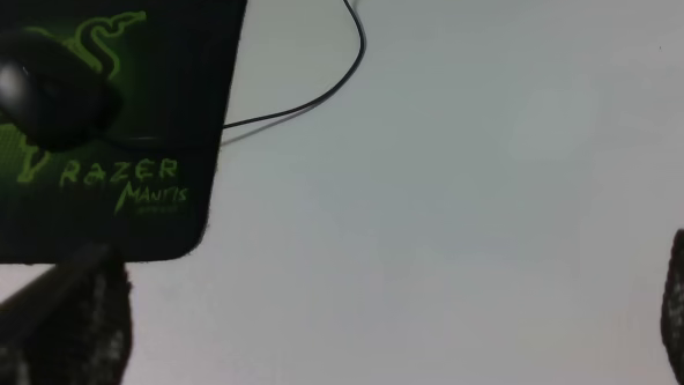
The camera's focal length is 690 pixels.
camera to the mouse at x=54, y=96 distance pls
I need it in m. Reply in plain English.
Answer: The depth is 0.446m.
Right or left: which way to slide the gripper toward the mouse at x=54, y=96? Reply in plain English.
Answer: I'm going with left.
